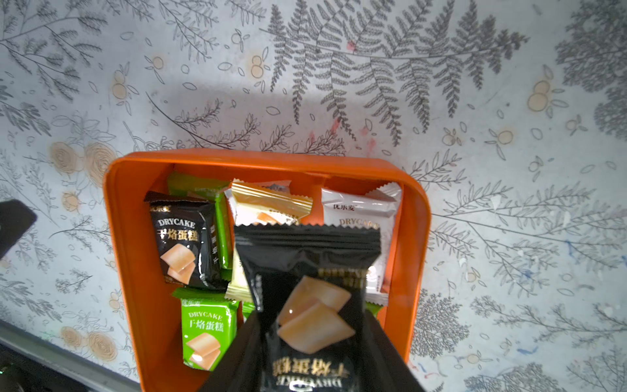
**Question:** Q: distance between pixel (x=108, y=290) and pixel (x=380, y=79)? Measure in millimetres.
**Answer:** about 315 mm

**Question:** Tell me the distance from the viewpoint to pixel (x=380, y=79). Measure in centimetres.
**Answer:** about 14 cm

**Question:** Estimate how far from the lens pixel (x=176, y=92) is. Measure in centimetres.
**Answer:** about 17 cm

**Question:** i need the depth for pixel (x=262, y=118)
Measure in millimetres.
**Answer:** about 162 mm

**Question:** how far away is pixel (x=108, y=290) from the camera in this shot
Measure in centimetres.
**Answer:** about 23 cm

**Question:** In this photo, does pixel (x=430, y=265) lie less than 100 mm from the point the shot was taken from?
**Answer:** nope

